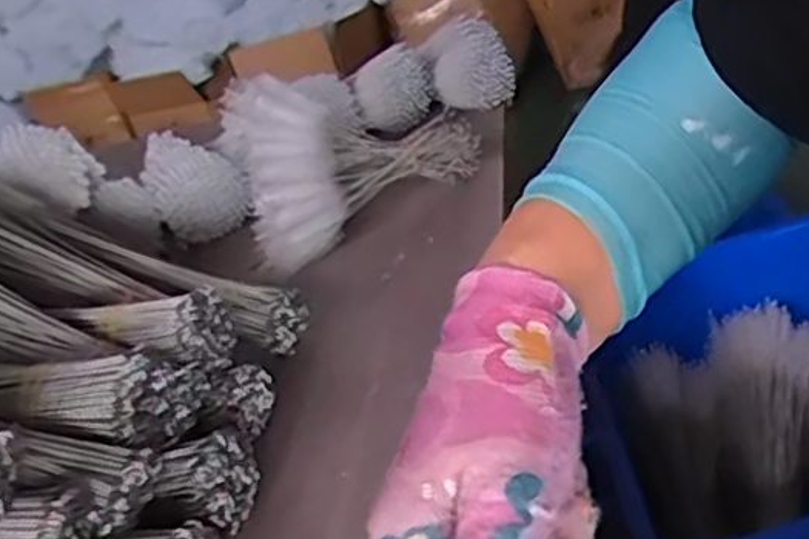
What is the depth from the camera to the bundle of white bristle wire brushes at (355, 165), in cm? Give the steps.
Edge pixels: (224, 137), (479, 137)
True size parallel to the image plane ≈ 22.0 cm
Size in pixels = 479 − 224 = 255 px
Focal length ≈ 890 px
Distance from the camera = focal length × true size / size in pixels = 890 × 22.0 / 255 = 76.8 cm
